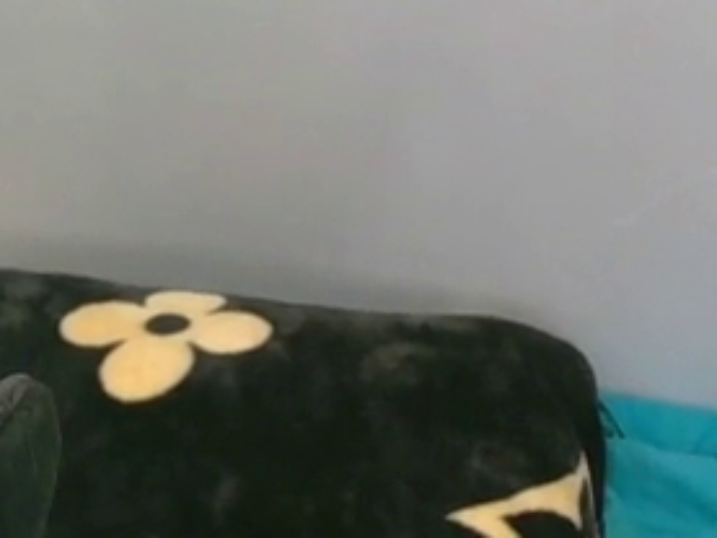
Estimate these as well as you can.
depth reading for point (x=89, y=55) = 63.2 cm
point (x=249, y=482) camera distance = 53.3 cm
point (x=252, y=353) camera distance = 58.7 cm
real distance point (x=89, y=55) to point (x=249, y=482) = 26.0 cm
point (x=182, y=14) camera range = 60.3 cm
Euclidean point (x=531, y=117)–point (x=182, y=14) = 19.9 cm
